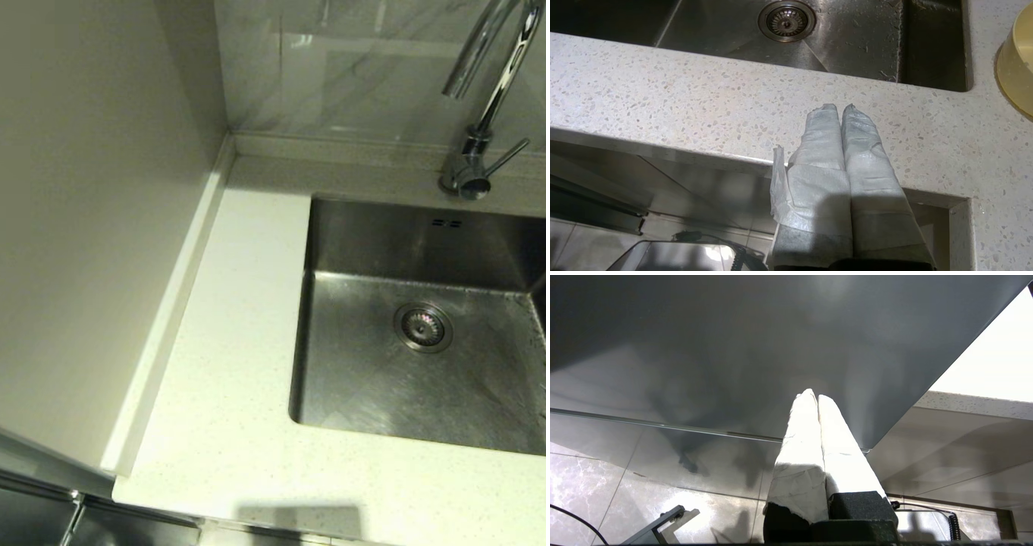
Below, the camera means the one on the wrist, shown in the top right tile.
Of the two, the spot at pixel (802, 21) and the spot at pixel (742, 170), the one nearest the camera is the spot at pixel (742, 170).
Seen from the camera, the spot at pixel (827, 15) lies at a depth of 56.6 cm.
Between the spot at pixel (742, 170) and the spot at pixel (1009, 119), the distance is 22.5 cm.
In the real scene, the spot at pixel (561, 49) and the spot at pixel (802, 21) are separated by 38.6 cm, point to point.
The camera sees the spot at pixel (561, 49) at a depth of 29.5 cm.
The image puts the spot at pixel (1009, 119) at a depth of 22.8 cm.
